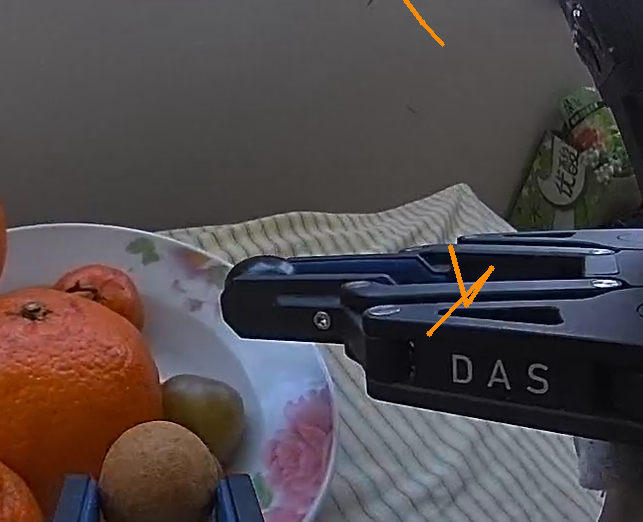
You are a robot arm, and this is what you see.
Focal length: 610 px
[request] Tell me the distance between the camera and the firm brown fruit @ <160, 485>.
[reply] The firm brown fruit @ <160, 485> has a depth from the camera of 10.0 cm.
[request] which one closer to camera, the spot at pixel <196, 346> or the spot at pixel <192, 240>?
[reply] Of the spot at pixel <192, 240> and the spot at pixel <196, 346>, the one nearer the lens is the spot at pixel <196, 346>.
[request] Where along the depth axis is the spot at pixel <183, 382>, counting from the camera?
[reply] The z-distance from the camera to the spot at pixel <183, 382> is 19.3 cm.
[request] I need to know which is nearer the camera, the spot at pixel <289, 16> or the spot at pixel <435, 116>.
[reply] Weighing the spot at pixel <289, 16> against the spot at pixel <435, 116> for camera distance, the nearer is the spot at pixel <289, 16>.
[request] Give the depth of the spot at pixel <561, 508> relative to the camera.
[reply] Seen from the camera, the spot at pixel <561, 508> lies at a depth of 23.7 cm.
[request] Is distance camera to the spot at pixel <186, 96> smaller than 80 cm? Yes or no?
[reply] Yes.
